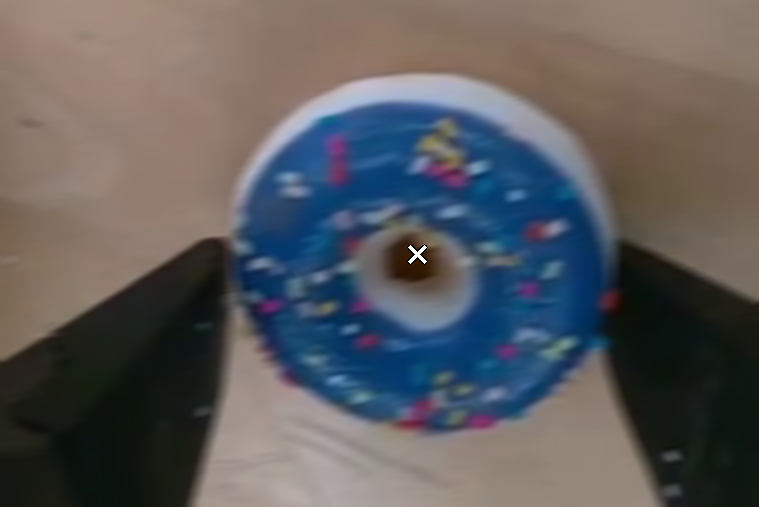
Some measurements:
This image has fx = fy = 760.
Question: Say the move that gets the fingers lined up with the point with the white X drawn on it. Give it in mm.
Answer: Left 3 mm, up 8 mm

